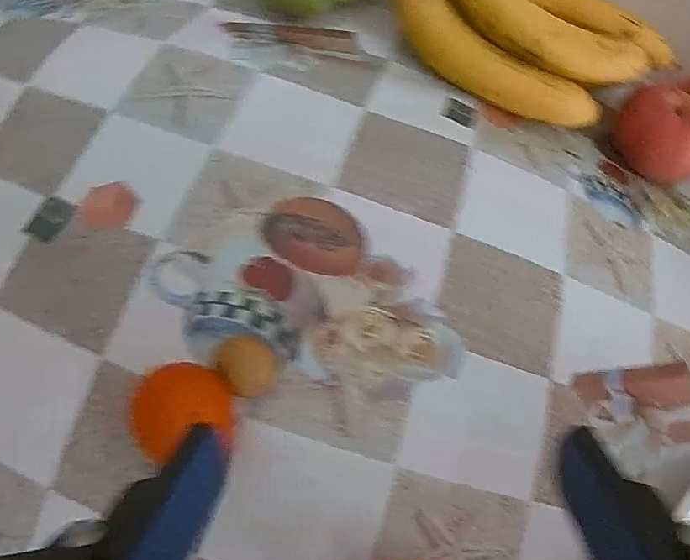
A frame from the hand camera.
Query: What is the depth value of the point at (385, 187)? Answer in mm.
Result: 268 millimetres
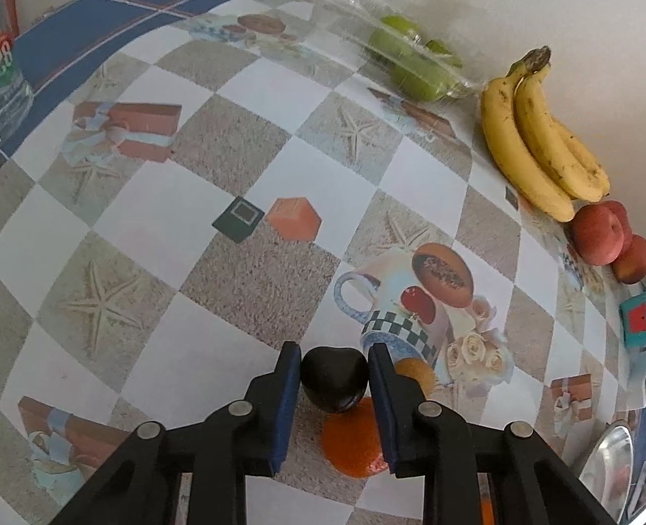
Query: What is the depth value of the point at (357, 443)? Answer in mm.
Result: 114 millimetres
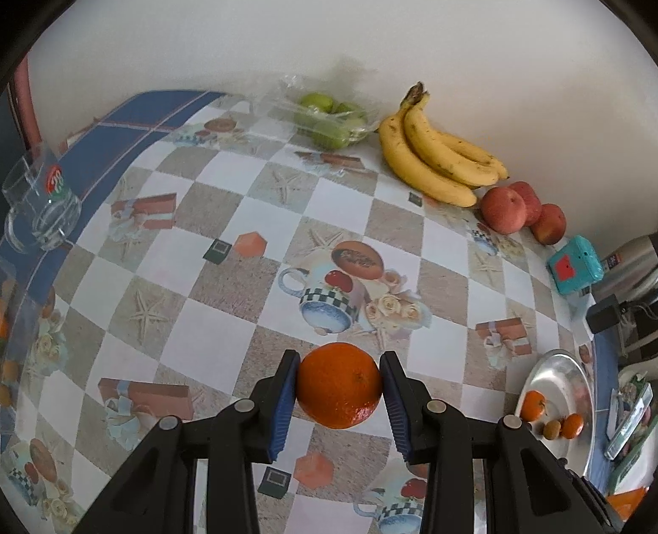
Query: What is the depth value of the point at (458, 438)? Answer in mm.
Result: 54 millimetres
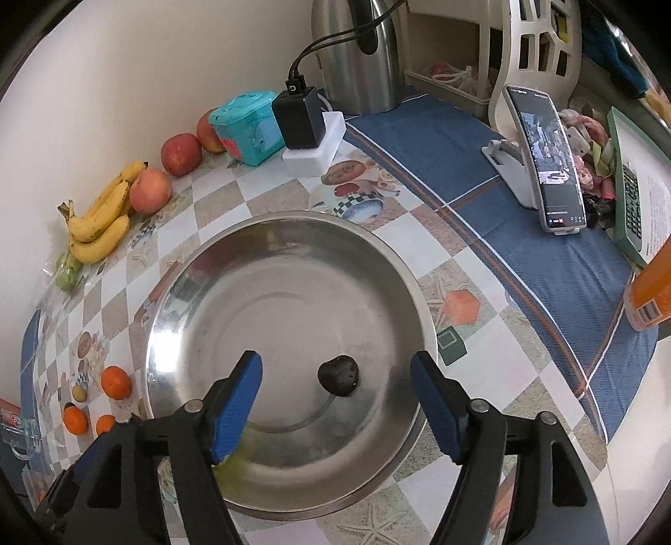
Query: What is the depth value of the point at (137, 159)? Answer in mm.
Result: 338 millimetres
